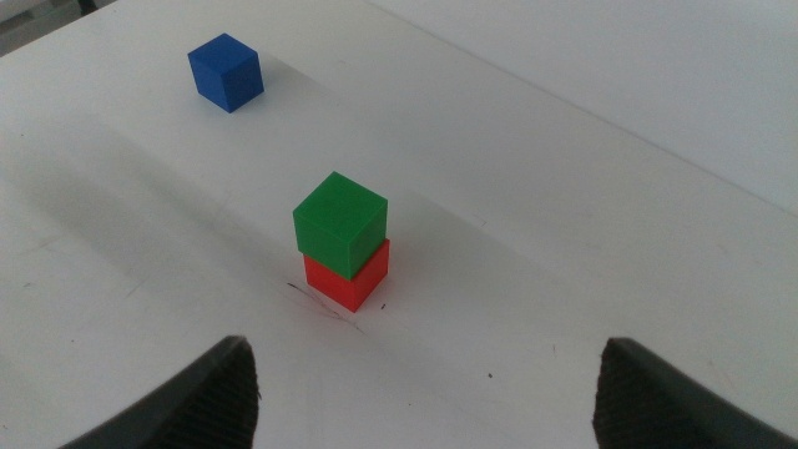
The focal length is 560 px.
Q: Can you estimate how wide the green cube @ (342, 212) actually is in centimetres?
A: That'd be about 6.9 centimetres.
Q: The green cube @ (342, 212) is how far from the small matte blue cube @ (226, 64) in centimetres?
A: They're about 25.5 centimetres apart.
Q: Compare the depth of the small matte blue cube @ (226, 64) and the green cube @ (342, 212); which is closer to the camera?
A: I'd say the green cube.
